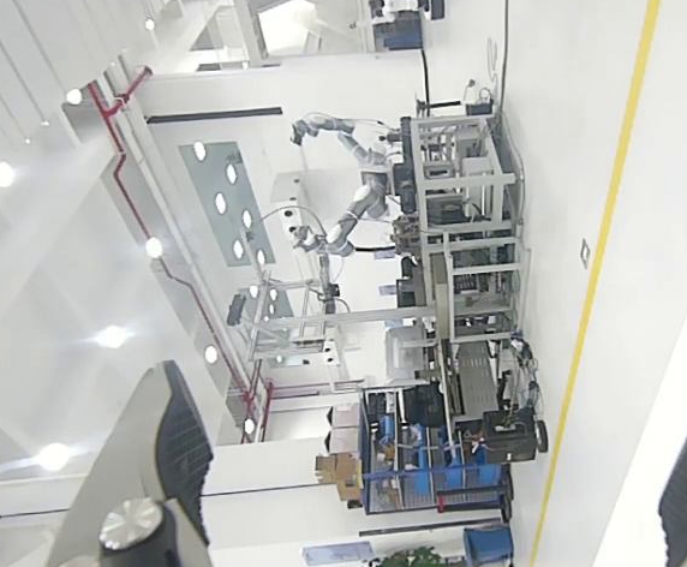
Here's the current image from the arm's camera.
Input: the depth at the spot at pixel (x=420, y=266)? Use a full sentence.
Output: In this image, the depth of the spot at pixel (x=420, y=266) is roughly 4.34 m.
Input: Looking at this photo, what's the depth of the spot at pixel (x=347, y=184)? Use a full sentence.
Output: The spot at pixel (x=347, y=184) has a depth from the camera of 6.15 m.
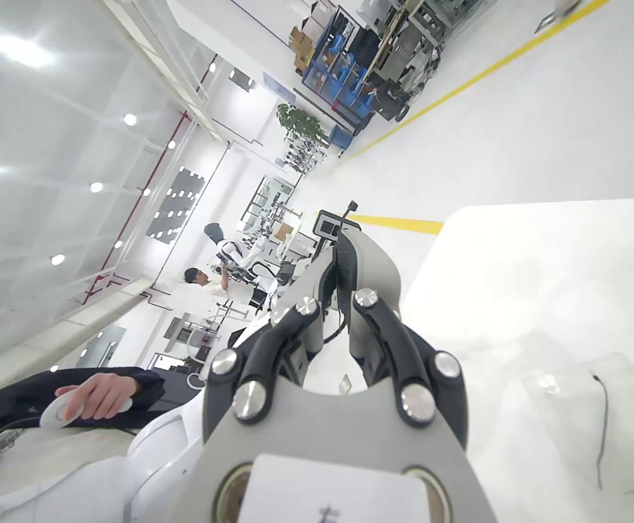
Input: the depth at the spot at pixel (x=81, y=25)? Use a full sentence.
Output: In this image, the depth of the spot at pixel (x=81, y=25) is roughly 3.29 m.
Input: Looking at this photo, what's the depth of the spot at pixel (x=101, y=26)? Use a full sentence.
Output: The spot at pixel (x=101, y=26) has a depth from the camera of 3.54 m.
